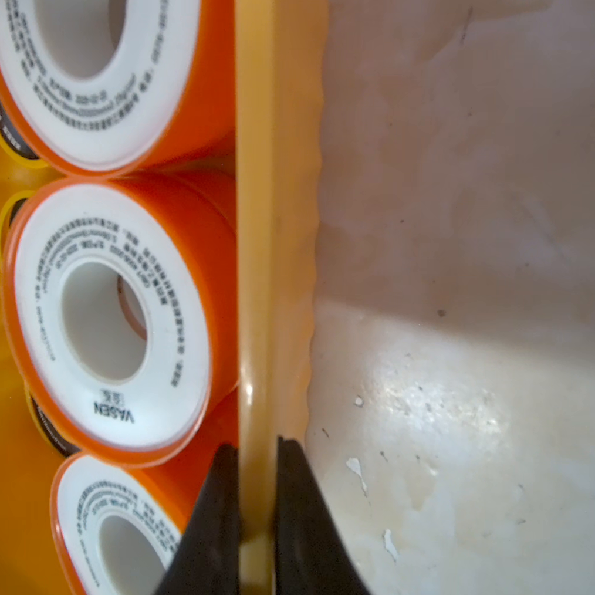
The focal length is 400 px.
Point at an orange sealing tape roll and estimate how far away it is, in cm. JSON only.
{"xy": [119, 253], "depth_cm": 10.1}
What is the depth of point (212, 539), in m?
0.065
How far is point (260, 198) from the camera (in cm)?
7.0
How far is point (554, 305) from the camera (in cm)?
10.0
